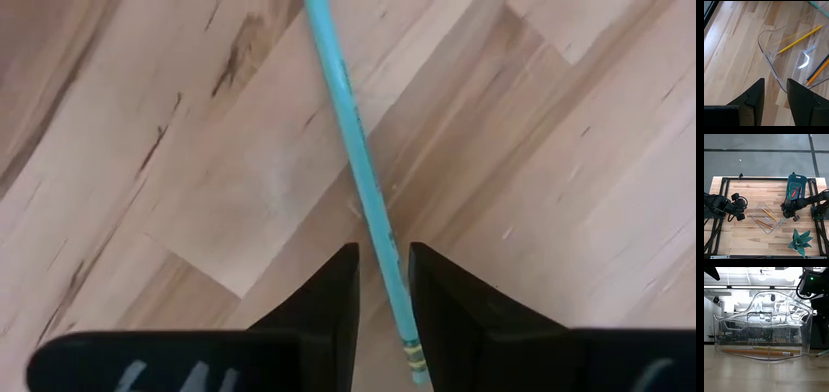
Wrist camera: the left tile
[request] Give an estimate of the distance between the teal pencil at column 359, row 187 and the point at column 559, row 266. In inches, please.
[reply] About 3 in.
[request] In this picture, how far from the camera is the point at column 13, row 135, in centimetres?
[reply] About 12 cm.
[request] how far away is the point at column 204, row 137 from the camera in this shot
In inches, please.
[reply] About 5 in.
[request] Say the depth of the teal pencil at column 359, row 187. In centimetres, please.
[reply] About 13 cm.
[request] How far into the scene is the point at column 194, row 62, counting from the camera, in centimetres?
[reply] About 12 cm.
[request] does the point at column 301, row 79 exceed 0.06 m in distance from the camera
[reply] Yes.
